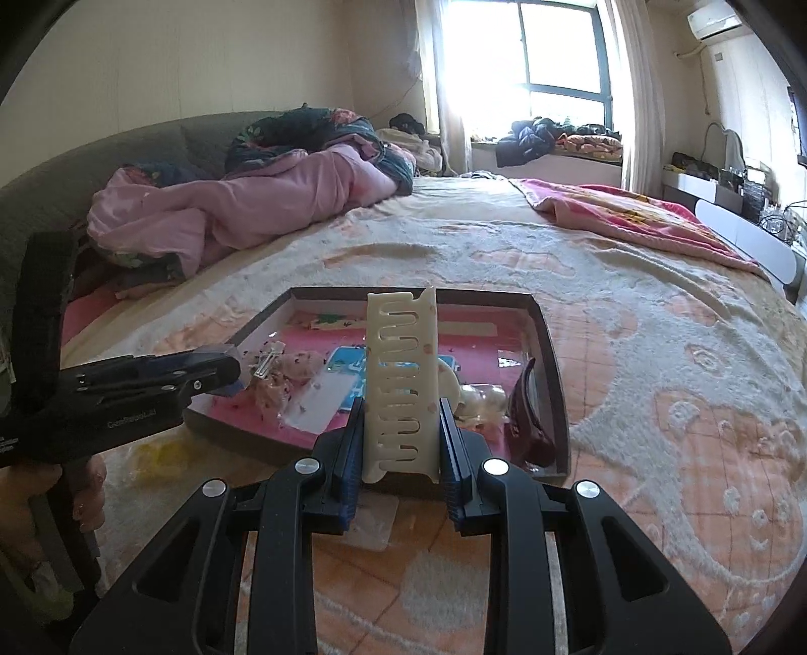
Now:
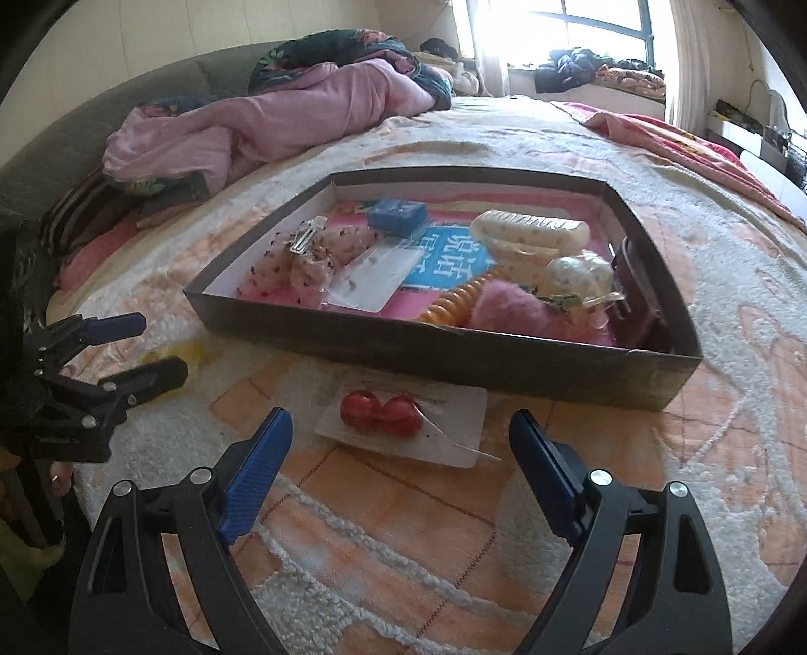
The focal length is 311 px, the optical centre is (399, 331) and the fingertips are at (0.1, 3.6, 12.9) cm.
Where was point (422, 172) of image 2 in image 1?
[369, 292]
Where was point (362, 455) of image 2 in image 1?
[314, 540]
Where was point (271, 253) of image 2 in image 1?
[239, 370]
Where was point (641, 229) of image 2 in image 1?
[549, 346]
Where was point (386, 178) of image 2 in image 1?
[338, 295]
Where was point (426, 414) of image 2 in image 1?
[354, 513]
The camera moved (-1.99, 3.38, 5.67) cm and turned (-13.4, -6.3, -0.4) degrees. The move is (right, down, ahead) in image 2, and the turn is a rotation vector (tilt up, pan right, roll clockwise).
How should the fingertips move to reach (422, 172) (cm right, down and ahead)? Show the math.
Match in image 1: (369, 292)
Lens distortion: too large to triangulate
Depth ≈ 28.7 cm
Right of the camera ≈ 2.3 cm
Down from the camera ≈ -16.3 cm
Offset = (right, down, depth) - fingertips = (2.3, -16.3, 28.7) - (0.1, 3.6, 12.9) = (2.2, -19.9, 15.8) cm
Is that point where the fingertips would close? no
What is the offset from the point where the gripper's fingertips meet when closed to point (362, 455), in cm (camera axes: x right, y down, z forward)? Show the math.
Match in image 1: (314, 540)
Lens distortion: too large to triangulate
Depth ≈ 12.2 cm
Right of the camera ≈ -1.6 cm
Down from the camera ≈ 5.2 cm
Offset = (right, down, depth) - fingertips = (-1.6, 5.2, 12.2) - (0.1, 3.6, 12.9) = (-1.7, 1.6, -0.7) cm
Is that point where the fingertips would close? maybe
